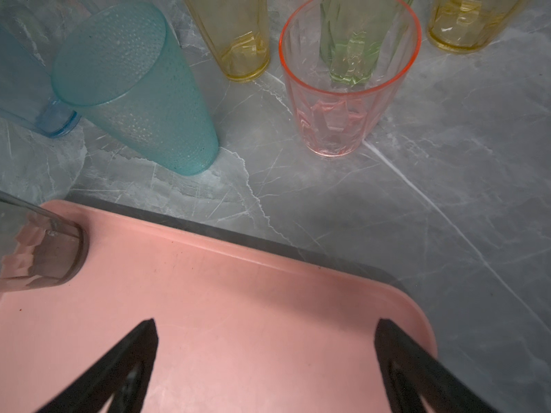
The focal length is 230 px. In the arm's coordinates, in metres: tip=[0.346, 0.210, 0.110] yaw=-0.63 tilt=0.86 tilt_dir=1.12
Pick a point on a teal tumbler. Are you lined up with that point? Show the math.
Teal tumbler: at (123, 98)
Going straight down, the gripper lands at: (285, 316)
Error right in the picture: about -0.074 m
Error up in the picture: about 0.110 m
Picture right, in the arm's axes = (cos(yaw), sin(yaw)) = (cos(-0.63), sin(-0.63)) = (0.808, -0.589)
Picture up, in the arm's axes = (-sin(yaw), cos(yaw)) = (0.589, 0.808)
Move = error right * picture right + error up * picture up = -0.074 * (0.808, -0.589) + 0.110 * (0.589, 0.808) = (0.005, 0.132) m
Target = tip + move = (0.346, 0.210) + (0.005, 0.132) = (0.351, 0.342) m
Distance to move = sqrt(0.005^2 + 0.132^2) = 0.132 m
Lined up (within 0.02 m)? 0.132 >= 0.02, so no
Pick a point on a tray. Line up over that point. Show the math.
Tray: at (266, 321)
Going straight down, the gripper lands at: (285, 316)
Error right in the picture: about -0.016 m
Error up in the picture: about -0.004 m
Picture right, in the arm's axes = (cos(yaw), sin(yaw)) = (cos(-0.63), sin(-0.63)) = (0.808, -0.589)
Picture up, in the arm's axes = (-sin(yaw), cos(yaw)) = (0.589, 0.808)
Move = error right * picture right + error up * picture up = -0.016 * (0.808, -0.589) + (-0.004) * (0.589, 0.808) = (-0.015, 0.006) m
Target = tip + move = (0.346, 0.210) + (-0.015, 0.006) = (0.331, 0.216) m
Distance to move = sqrt((-0.015)^2 + 0.006^2) = 0.016 m
Lined up before the move (within 0.02 m)? 0.016 < 0.02, so yes
